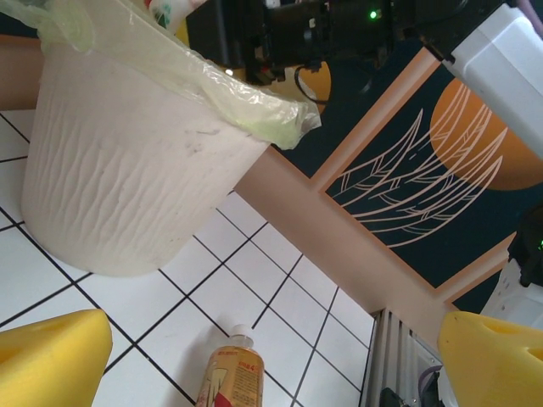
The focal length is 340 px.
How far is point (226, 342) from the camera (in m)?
0.449
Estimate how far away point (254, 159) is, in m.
0.366
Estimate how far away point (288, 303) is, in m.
0.574
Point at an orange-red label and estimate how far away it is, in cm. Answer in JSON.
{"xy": [232, 373], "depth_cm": 35.2}
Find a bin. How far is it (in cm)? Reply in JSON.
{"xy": [127, 170], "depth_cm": 30.7}
